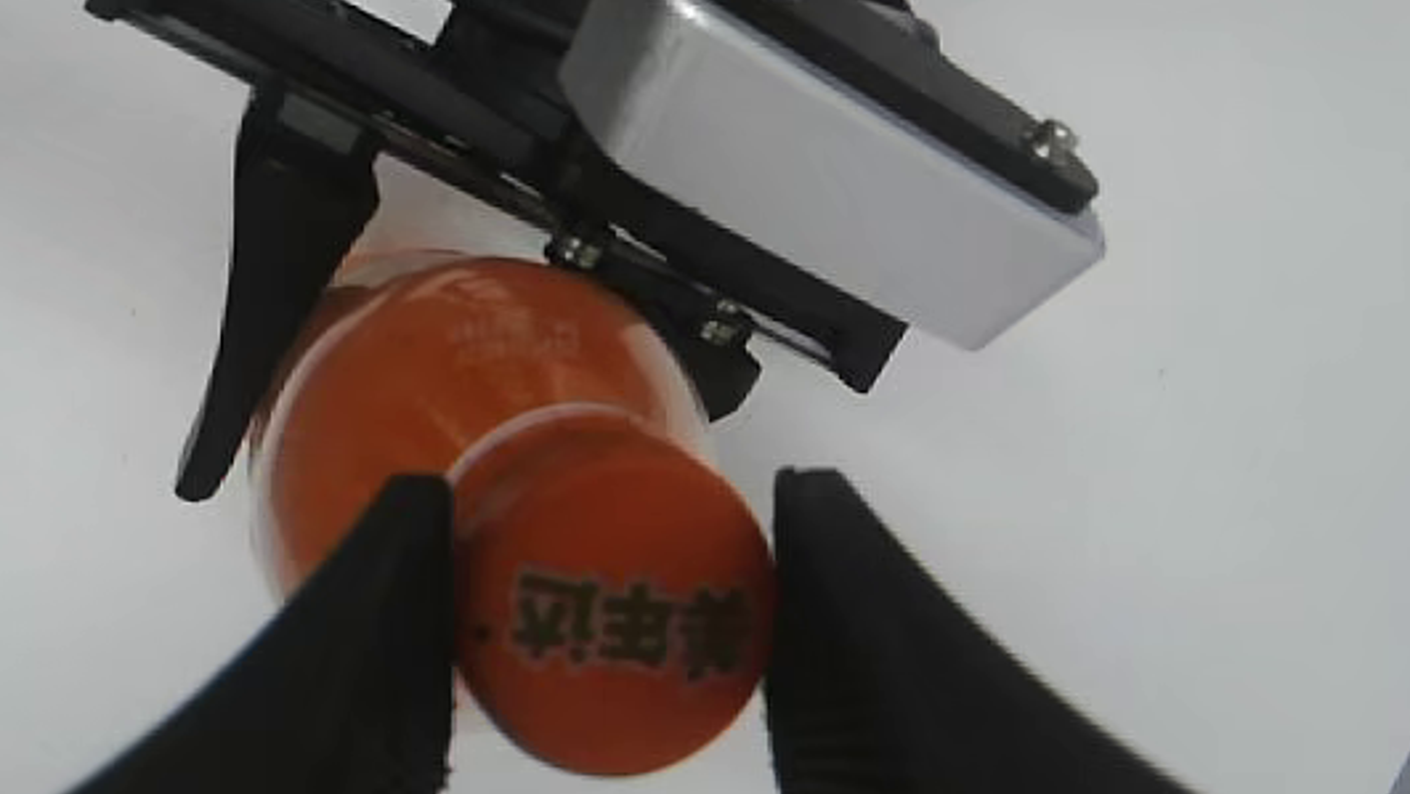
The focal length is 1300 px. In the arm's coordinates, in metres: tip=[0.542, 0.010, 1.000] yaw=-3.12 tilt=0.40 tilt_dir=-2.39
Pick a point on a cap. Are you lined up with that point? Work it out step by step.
Cap: at (620, 617)
Where the gripper would land: (617, 573)
Offset right in the image ≈ -0.004 m
Offset up in the image ≈ 0.000 m
Image right, in the arm's axes = (cos(yaw), sin(yaw)) = (cos(-3.12), sin(-3.12)) = (-1.000, -0.022)
Image up, in the arm's axes = (-sin(yaw), cos(yaw)) = (0.022, -1.000)
Move = offset right × image right + offset up × image up = -0.004 × (-1.000, -0.022) + 0.000 × (0.022, -1.000) = (0.004, 0.000) m
New position = tip + move = (0.542, 0.010) + (0.004, 0.000) = (0.546, 0.010) m
Length of the move = √(0.004² + 0.000²) = 0.004 m
Lined up (within 0.02 m)? 0.004 < 0.02, so yes
